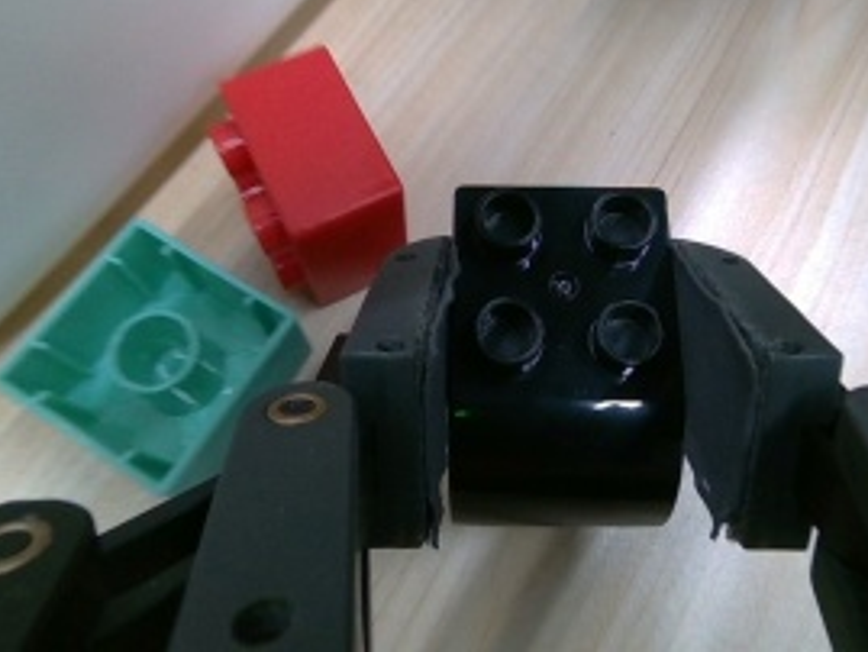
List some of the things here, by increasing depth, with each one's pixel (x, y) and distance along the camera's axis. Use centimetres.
- black plastic object: [275, 553], 6.1 cm
- black plastic object: [763, 382], 8.1 cm
- black plastic object: [392, 359], 8.3 cm
- black plastic object: [566, 379], 9.6 cm
- red toy brick: [321, 195], 10.7 cm

